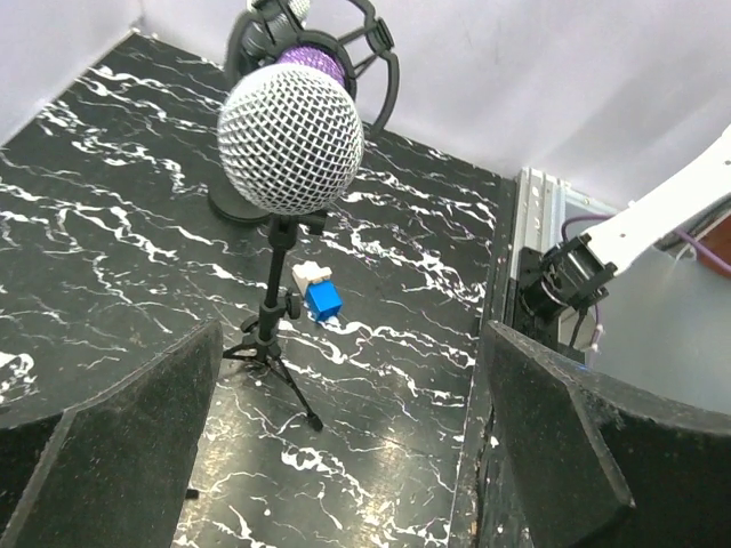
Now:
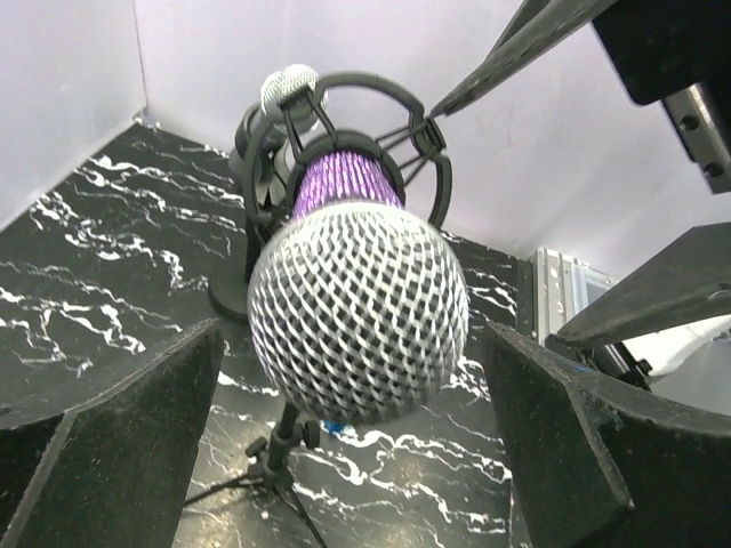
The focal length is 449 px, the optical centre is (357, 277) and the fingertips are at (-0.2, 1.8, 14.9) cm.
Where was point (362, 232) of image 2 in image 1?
[295, 85]
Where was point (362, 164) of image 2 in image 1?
[320, 57]
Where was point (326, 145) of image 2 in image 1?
[291, 40]
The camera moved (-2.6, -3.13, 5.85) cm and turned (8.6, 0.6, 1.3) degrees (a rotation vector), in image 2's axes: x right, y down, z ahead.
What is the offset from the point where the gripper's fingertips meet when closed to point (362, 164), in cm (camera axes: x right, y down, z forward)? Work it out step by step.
Match in image 1: (320, 57)
Lens distortion: small
Without the rotation = (320, 57) rotated by (-8.6, -0.6, -1.3) degrees = (314, 136)
Disparity in x = 314 - 362 = -48 px
Pixels from centre = 314 - 357 = -43 px
Depth = (focal length * move right - pixels from centre * move ahead) / disparity = (449 * (-2.6) - (-43) * 5.85) / (-48) = (-1167.4 - (-251.55)) / (-48) = -915.85 / (-48) = 19.1 cm
Right of the camera = (x - centre x) * depth / focal length = (362 - 357) * 19.1 / 449 = 0.2 cm
Down from the camera = (y - centre y) * depth / focal length = (164 - 277) * 19.1 / 449 = -4.8 cm
Offset = (right, down, depth) - fingertips = (0.2, -4.8, 19.1) - (-0.2, 1.8, 14.9) = (0.4, -6.6, 4.2) cm
Between the fingers? no
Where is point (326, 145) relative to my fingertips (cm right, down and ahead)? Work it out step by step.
Match in image 1: (291, 40)
Lens distortion: small
Without the rotation = (291, 40) rotated by (-8.6, -0.6, -1.3) degrees = (286, 122)
Disparity in x = 286 - 326 = -40 px
Pixels from centre = 286 - 357 = -71 px
Depth = (focal length * move right - pixels from centre * move ahead) / disparity = (449 * (-2.6) - (-71) * 5.85) / (-40) = (-1167.4 - (-415.35)) / (-40) = -752.05 / (-40) = 18.8 cm
Right of the camera = (x - centre x) * depth / focal length = (326 - 357) * 18.8 / 449 = -1.3 cm
Down from the camera = (y - centre y) * depth / focal length = (145 - 277) * 18.8 / 449 = -5.5 cm
Offset = (right, down, depth) - fingertips = (-1.3, -5.5, 18.8) - (-0.2, 1.8, 14.9) = (-1.1, -7.3, 3.9) cm
Between the fingers? no
